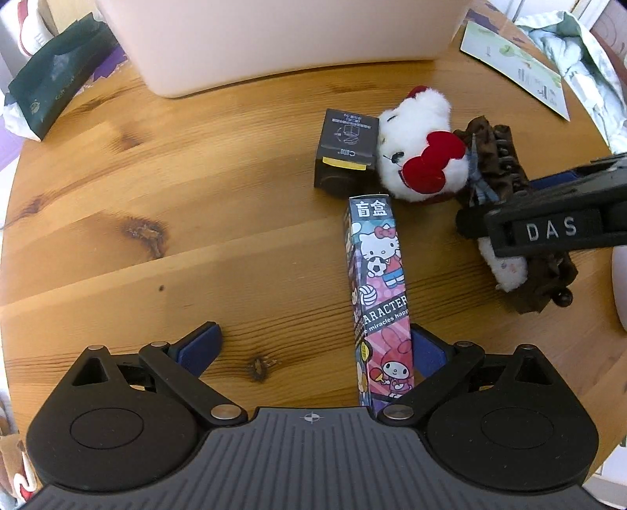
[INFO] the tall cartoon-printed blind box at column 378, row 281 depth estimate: 13.4 cm
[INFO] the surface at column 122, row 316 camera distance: 15.7 cm
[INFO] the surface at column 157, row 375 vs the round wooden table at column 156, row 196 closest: the surface at column 157, row 375
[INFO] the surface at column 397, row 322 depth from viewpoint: 12.7 cm
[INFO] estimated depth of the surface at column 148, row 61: 15.0 cm
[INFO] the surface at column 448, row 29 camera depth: 17.4 cm
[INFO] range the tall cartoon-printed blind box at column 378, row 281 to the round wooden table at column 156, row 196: 15.4 cm
